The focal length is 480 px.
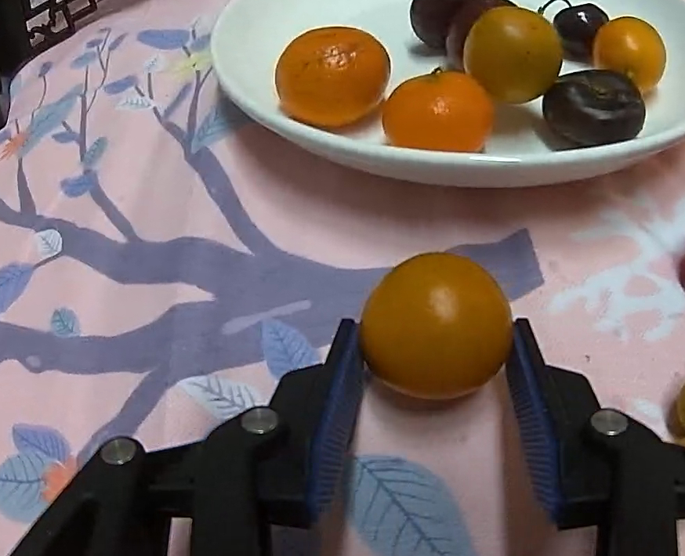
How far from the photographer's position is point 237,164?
0.639 ft

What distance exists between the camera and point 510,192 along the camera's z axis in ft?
0.54

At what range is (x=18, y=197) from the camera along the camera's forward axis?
0.22m

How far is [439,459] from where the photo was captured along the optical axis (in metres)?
0.12

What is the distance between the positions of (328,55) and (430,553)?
0.17 metres

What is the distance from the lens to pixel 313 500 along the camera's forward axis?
0.07m

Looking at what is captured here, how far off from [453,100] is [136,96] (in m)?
0.19

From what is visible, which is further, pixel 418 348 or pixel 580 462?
pixel 418 348

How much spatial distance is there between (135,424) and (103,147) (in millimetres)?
152

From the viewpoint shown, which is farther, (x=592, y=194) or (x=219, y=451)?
(x=592, y=194)

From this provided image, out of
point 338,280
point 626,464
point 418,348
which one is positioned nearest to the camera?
point 626,464

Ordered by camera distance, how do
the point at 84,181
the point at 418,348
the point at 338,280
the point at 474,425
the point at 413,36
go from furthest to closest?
the point at 413,36
the point at 84,181
the point at 338,280
the point at 474,425
the point at 418,348

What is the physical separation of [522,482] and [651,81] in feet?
0.55

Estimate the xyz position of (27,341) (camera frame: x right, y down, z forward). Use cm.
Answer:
(-12.9, 3.0, 16.5)

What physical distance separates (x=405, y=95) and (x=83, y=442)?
0.16 meters

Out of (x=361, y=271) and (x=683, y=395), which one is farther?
(x=361, y=271)

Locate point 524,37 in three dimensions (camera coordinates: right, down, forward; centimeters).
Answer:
(6.1, -8.2, 14.2)

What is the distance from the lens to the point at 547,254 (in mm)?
149

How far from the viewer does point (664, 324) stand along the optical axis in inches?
5.01

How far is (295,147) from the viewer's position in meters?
0.20

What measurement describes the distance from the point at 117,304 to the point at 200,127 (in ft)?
0.31

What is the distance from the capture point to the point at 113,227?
189 mm

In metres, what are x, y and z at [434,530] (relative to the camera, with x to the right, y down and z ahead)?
(0.020, 0.066, 0.111)
